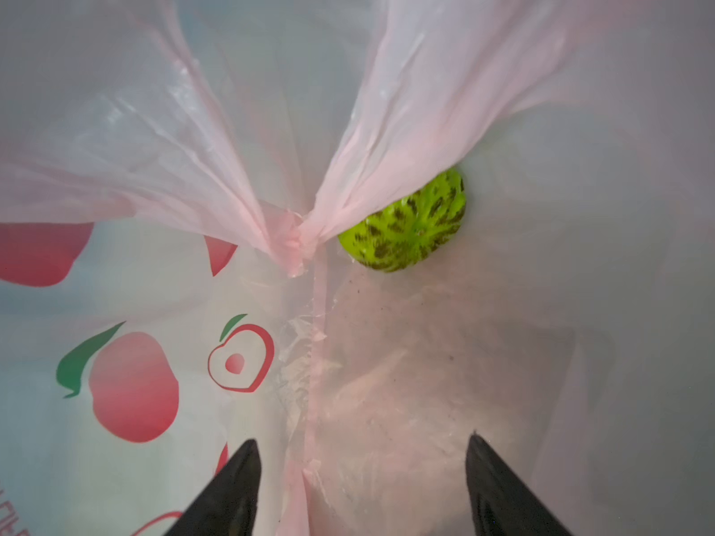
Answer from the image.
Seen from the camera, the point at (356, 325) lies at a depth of 0.219 metres.
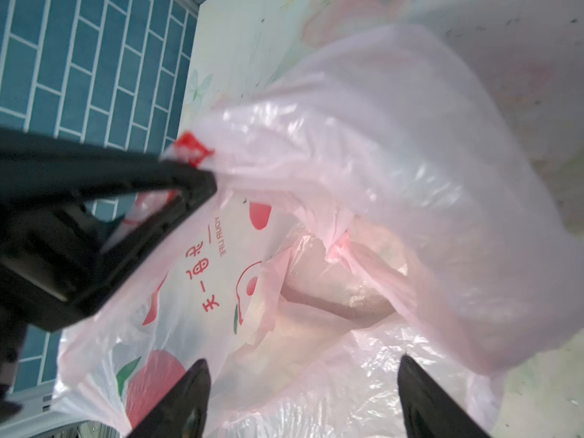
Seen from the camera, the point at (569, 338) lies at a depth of 0.185 metres.
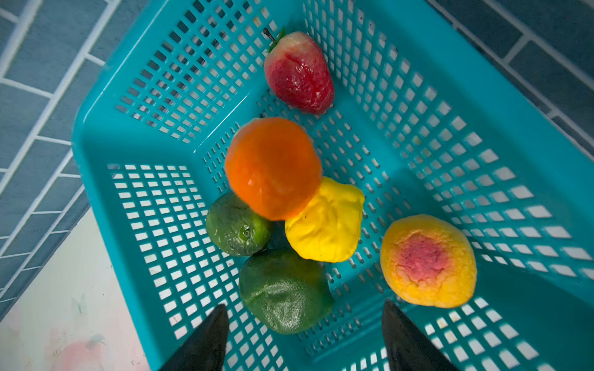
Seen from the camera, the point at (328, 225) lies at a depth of 0.153 metres.
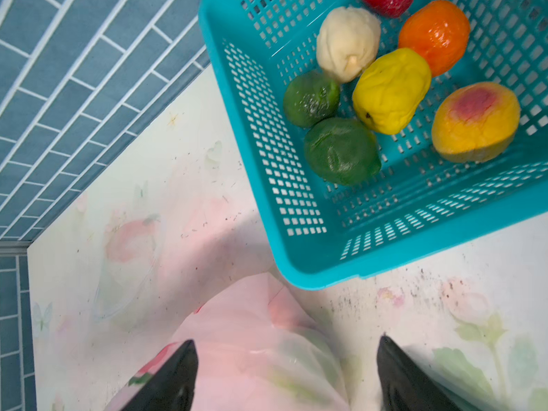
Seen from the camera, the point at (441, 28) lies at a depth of 0.213 metres.
